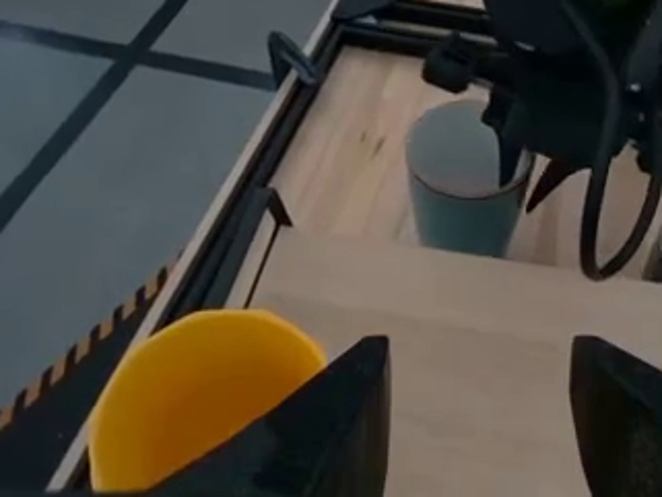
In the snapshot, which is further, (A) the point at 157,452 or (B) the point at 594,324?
(B) the point at 594,324

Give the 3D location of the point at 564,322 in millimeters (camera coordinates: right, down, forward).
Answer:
(130, 41, 356)

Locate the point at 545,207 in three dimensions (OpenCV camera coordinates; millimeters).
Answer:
(192, -37, 577)

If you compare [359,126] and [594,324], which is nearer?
[594,324]

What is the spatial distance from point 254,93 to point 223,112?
109 millimetres

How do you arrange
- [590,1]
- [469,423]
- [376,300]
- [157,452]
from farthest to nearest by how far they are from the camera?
[376,300]
[469,423]
[590,1]
[157,452]

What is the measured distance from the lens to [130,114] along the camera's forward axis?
6.634 ft

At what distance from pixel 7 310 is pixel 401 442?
5.018 ft

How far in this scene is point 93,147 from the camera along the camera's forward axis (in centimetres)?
195.3

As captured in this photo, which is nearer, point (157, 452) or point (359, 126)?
point (157, 452)

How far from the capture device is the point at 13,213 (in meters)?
1.836

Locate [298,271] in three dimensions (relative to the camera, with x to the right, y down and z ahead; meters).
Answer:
(-0.018, 0.013, 0.398)

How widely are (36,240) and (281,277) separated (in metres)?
1.537

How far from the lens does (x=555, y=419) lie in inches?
12.83

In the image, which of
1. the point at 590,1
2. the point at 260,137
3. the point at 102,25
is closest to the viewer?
the point at 590,1

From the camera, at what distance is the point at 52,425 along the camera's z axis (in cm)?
146.1

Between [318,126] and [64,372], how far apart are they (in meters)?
1.105

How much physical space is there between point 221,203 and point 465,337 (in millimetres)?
298

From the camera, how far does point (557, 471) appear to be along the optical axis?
0.312 metres

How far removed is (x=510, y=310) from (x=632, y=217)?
0.265 meters

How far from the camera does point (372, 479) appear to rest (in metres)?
0.089

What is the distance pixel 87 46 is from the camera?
223.7 cm

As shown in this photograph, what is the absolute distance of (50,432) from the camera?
145.6 centimetres
